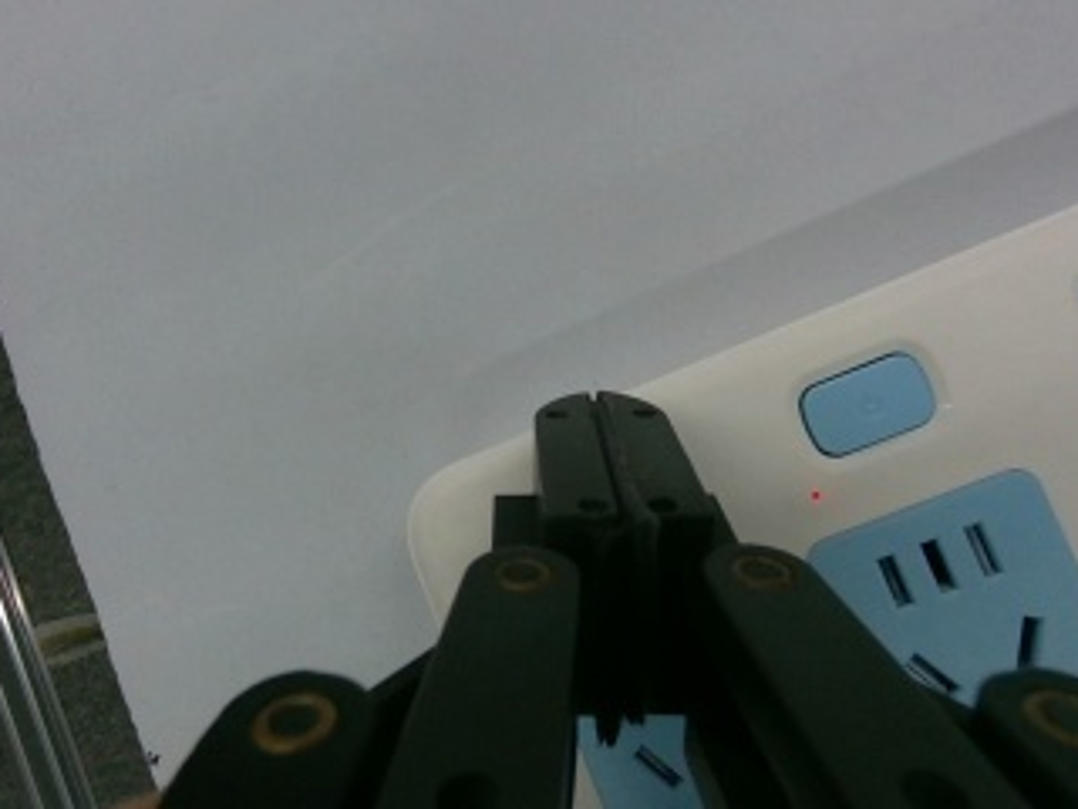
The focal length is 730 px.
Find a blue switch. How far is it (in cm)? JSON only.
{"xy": [867, 402], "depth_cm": 10.7}
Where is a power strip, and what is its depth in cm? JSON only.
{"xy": [1002, 439], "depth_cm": 10.4}
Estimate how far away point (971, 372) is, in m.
0.10
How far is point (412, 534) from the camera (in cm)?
12.0
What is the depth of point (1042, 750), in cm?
5.2
